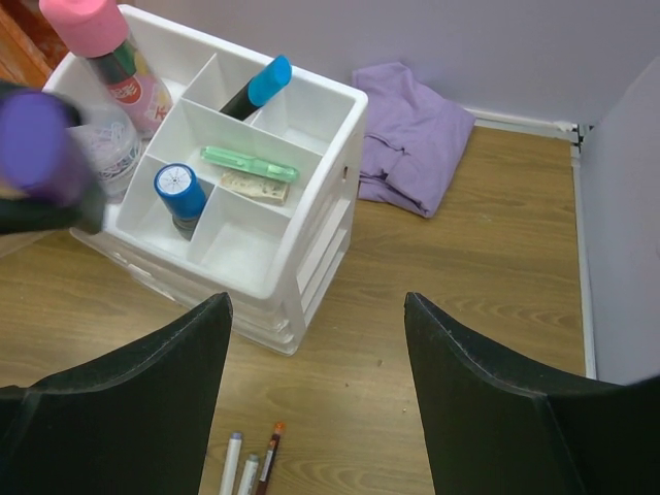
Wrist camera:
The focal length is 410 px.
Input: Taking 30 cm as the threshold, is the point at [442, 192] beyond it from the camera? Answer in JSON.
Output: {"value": true}
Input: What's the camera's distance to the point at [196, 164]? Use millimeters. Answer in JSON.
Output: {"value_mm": 342}
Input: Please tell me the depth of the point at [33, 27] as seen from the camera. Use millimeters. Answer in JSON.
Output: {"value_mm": 430}
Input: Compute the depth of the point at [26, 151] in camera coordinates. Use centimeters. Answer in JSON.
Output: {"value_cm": 9.7}
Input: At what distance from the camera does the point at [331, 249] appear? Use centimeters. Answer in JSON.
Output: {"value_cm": 44.2}
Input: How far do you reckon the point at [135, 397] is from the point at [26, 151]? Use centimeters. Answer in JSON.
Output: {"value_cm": 6.7}
